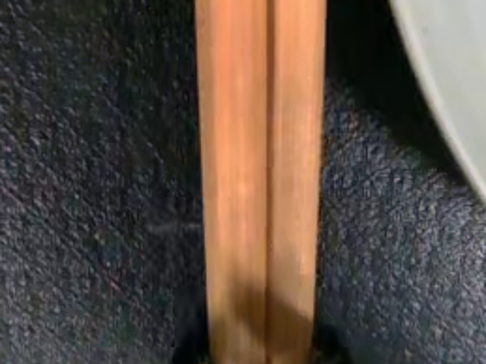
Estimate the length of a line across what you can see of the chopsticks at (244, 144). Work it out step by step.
Real size: about 1.6 cm
Edges: (201, 144), (321, 144)
Apparent size = 321 - 201 = 120 px
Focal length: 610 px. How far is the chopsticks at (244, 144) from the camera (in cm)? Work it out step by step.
Distance = focal length * real size / apparent size = 610 * 1.6 / 120 = 8.1 cm
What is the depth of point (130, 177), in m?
0.09
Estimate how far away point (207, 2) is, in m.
0.08
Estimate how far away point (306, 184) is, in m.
0.08
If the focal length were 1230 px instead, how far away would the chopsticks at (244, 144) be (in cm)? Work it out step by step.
Distance = focal length * real size / apparent size = 1230 * 1.6 / 120 = 16.4 cm
